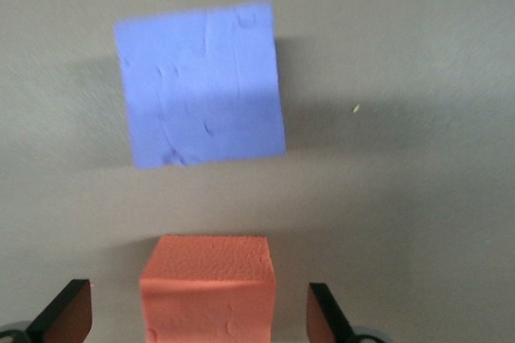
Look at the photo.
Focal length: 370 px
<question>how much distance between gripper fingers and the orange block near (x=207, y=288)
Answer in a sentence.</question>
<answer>The gap between the jaw tips and the orange block near (x=207, y=288) is about 0.013 m.</answer>
